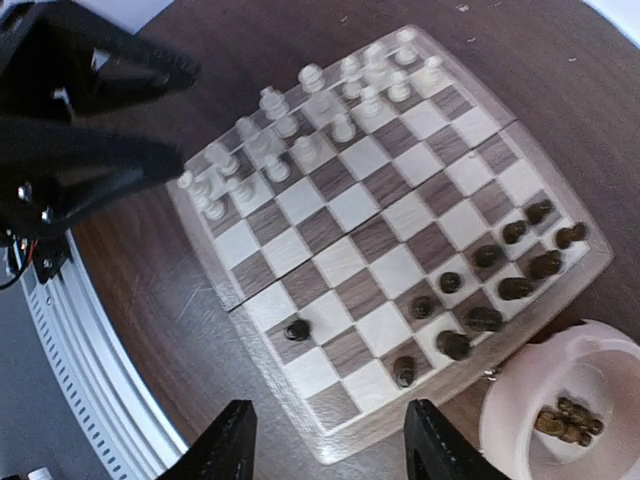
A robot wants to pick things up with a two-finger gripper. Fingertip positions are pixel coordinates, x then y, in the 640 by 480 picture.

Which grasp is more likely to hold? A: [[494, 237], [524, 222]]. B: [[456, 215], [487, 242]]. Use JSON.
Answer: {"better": "A", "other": "misses"}

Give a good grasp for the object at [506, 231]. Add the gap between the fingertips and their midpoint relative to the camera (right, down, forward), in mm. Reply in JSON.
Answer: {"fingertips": [[503, 216], [521, 252]], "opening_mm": 30, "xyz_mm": [137, -2, 223]}

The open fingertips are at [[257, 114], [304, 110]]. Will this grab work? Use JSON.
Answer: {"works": true}

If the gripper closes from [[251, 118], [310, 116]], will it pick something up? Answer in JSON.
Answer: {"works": false, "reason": "blocked"}

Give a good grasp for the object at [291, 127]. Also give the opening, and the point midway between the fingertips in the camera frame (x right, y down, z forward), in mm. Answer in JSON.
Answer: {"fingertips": [[259, 125], [301, 107]], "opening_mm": 37, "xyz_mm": [-36, -97, 258]}

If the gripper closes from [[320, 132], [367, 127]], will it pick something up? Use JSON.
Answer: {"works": true}

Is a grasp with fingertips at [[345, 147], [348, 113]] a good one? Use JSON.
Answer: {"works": true}

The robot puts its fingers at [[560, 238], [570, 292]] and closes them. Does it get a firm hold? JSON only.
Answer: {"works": false, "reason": "misses"}

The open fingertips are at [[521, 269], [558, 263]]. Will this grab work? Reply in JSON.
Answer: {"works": true}

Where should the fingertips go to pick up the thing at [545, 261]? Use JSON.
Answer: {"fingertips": [[536, 237], [543, 297]]}

